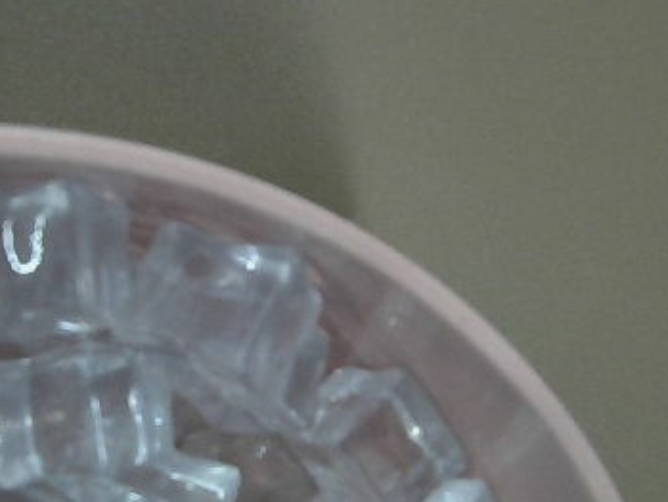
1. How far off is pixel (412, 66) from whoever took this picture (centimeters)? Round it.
22 centimeters
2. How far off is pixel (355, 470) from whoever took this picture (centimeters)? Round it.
18 centimeters
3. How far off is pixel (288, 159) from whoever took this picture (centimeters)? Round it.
21 centimeters
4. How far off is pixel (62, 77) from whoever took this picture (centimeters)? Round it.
20 centimeters
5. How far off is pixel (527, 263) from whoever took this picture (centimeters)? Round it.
23 centimeters
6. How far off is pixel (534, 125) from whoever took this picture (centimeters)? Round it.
22 centimeters
